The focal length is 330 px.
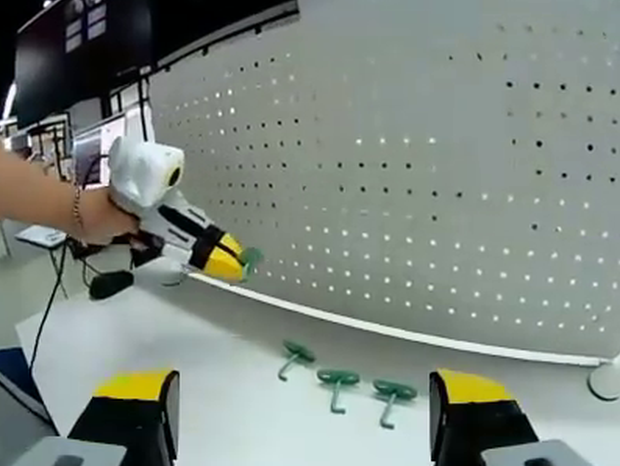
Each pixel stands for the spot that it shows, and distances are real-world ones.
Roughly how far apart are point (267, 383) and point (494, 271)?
26.2 cm

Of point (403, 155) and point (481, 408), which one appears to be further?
point (403, 155)

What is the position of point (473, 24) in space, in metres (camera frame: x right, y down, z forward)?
(0.149, -0.184, 0.225)

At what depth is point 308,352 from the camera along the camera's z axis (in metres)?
0.36

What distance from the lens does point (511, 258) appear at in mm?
280

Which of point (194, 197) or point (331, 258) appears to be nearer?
point (331, 258)

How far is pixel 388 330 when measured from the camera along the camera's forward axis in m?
0.39

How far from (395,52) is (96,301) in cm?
62.5

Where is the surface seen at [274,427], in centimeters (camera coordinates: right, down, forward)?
(-3.2, 18.1, 26.8)

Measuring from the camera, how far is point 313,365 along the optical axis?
0.35 m

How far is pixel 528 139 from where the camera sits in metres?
0.24

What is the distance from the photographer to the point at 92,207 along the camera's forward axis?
308mm

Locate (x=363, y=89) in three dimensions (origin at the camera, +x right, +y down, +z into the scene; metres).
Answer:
(0.055, -0.144, 0.309)

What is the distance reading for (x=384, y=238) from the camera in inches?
13.89

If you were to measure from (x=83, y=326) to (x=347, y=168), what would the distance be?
1.574 ft

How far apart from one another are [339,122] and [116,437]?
0.33m

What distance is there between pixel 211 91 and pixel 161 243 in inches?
9.16

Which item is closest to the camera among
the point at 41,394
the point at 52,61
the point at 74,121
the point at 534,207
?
the point at 534,207

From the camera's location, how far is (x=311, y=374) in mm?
337

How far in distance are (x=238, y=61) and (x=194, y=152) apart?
167 mm

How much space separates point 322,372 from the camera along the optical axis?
32.0cm

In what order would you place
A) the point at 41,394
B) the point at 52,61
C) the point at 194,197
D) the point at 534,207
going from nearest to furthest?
the point at 534,207 < the point at 41,394 < the point at 194,197 < the point at 52,61

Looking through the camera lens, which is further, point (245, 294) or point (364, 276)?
point (245, 294)
